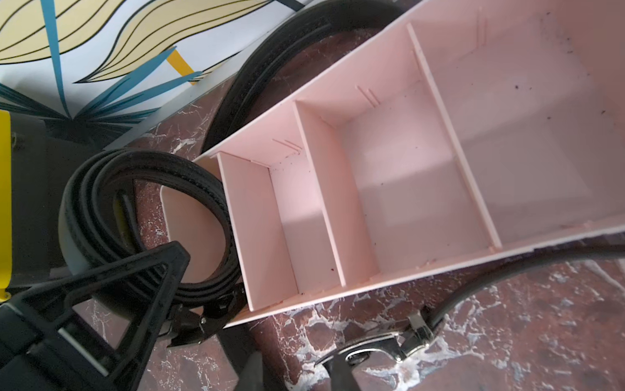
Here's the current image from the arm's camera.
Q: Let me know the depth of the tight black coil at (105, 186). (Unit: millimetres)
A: 164 millimetres
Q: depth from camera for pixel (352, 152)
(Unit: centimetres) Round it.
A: 22 centimetres
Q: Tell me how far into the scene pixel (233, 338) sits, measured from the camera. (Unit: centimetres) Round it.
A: 25 centimetres
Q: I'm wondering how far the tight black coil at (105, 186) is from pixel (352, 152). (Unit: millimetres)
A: 167 millimetres
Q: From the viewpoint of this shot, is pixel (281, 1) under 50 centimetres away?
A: yes
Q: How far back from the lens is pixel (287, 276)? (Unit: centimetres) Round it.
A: 23 centimetres
